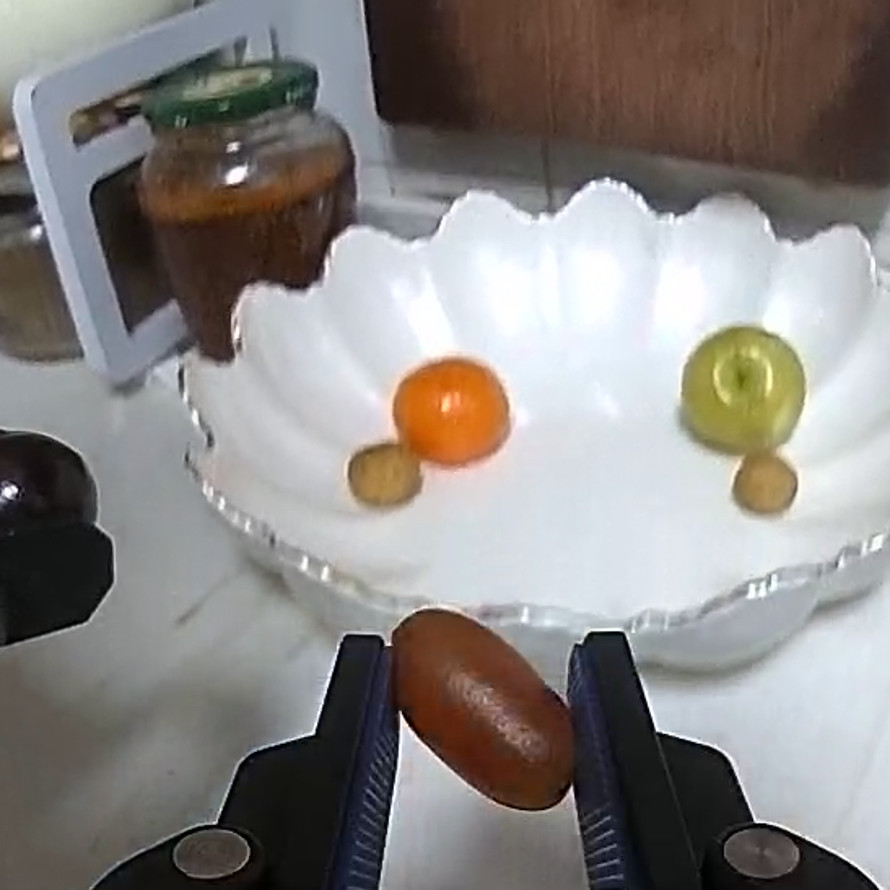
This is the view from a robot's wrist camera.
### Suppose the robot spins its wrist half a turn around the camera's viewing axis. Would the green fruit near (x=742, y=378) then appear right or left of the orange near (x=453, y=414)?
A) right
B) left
B

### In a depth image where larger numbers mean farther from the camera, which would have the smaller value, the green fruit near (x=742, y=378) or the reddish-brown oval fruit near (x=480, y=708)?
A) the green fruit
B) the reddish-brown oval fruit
B

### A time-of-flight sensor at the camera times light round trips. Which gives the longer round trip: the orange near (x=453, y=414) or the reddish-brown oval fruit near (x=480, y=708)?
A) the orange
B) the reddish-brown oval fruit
A

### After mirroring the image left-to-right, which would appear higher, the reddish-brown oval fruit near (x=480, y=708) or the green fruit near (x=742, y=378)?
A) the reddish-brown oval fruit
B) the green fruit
B

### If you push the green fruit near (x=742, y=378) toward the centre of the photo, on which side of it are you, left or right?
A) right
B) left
A

